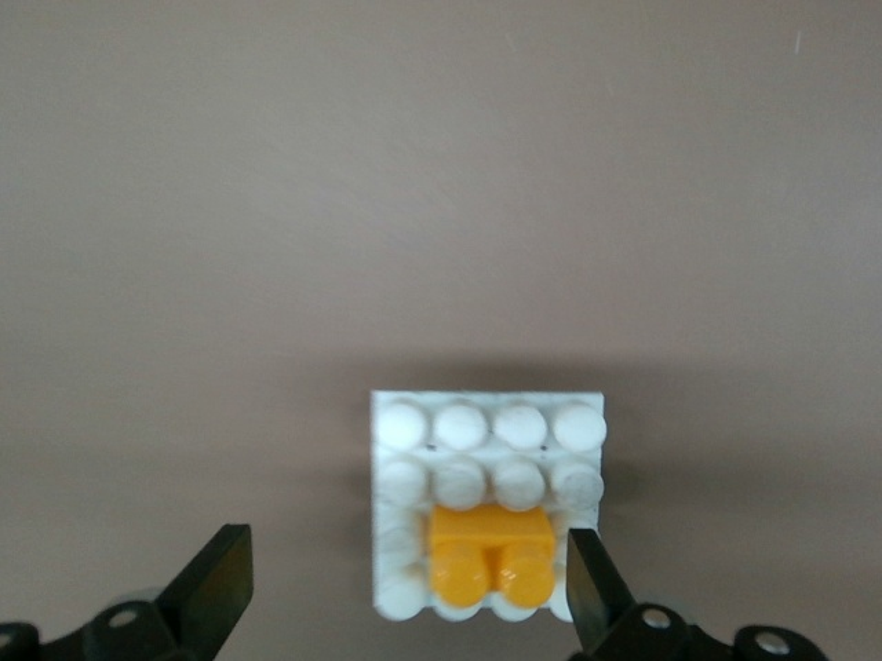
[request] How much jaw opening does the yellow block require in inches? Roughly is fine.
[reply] The breadth of the yellow block is about 2 in.
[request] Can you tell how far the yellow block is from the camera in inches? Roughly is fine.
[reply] The yellow block lies at roughly 10 in from the camera.
